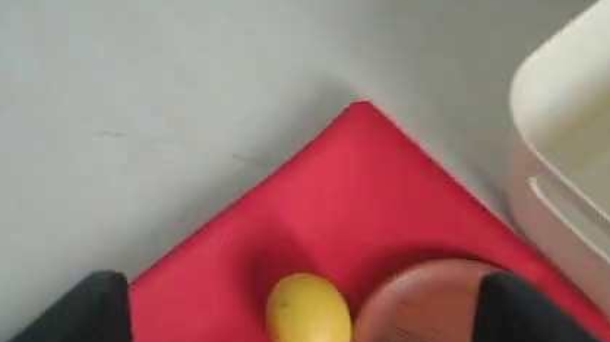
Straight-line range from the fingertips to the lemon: 37 cm.
